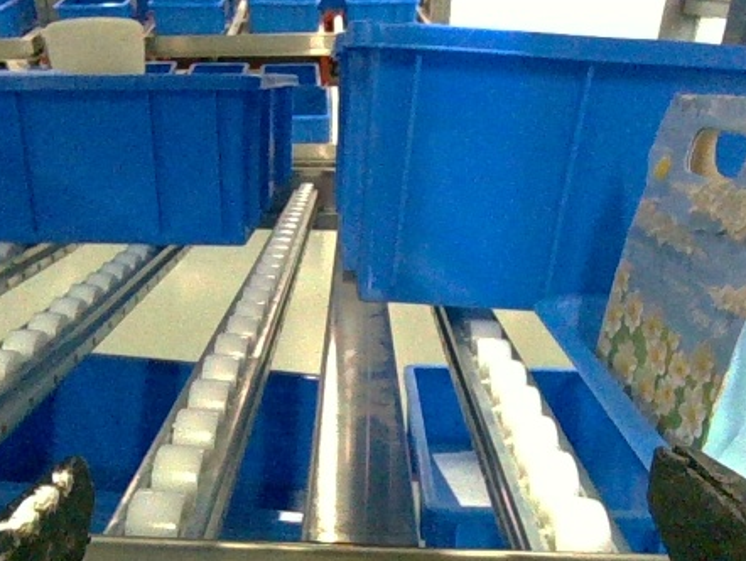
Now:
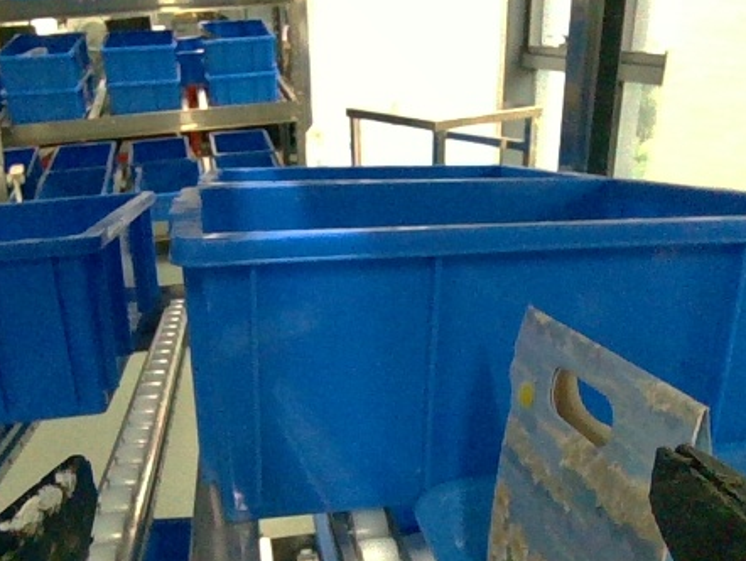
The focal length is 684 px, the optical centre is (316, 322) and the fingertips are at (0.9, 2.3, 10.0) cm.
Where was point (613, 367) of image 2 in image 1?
out of view
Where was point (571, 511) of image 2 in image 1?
[693, 251]
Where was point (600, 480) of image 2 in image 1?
[726, 208]
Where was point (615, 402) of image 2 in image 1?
out of view
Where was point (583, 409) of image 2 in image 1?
[718, 163]
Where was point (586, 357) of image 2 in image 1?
[729, 109]
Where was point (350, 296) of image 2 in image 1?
[500, 96]
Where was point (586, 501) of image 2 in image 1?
[710, 232]
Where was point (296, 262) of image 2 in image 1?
[457, 53]
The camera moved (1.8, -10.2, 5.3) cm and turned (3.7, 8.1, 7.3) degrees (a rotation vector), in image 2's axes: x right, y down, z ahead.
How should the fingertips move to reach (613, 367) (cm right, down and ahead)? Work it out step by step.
Match in image 1: out of view, so can't triangulate
Estimated depth ≈ 23.9 cm
Right of the camera = (x - centre x) * depth / focal length = (613 - 316) * 23.9 / 684 = 10.4 cm
Down from the camera = (y - centre y) * depth / focal length = (367 - 322) * 23.9 / 684 = 1.6 cm
From the fingertips = (right, down, depth) - fingertips = (10.4, 1.6, 23.9) - (0.9, 2.3, 10.0) = (9.5, -0.7, 13.9) cm
Between the fingers? no
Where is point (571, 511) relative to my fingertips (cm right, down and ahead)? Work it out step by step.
Match in image 1: (693, 251)
Lens distortion: small
With the camera's turn undone = (693, 251) rotated by (-3.7, -8.1, -7.3) degrees = (565, 260)
Disparity in y = 260 - 511 = -251 px
Pixels from centre = 260 - 322 = -62 px
Depth = (focal length * move down - pixels from centre * move ahead) / disparity = (684 * (-10.2) - (-62) * 5.3) / (-251) = (-6976.8 - (-328.6)) / (-251) = -6648.2 / (-251) = 26.5 cm
Right of the camera = (x - centre x) * depth / focal length = (571 - 316) * 26.5 / 684 = 9.9 cm
Down from the camera = (y - centre y) * depth / focal length = (511 - 322) * 26.5 / 684 = 7.3 cm
From the fingertips = (right, down, depth) - fingertips = (9.9, 7.3, 26.5) - (0.9, 2.3, 10.0) = (9.0, 5.0, 16.5) cm
Between the fingers? no
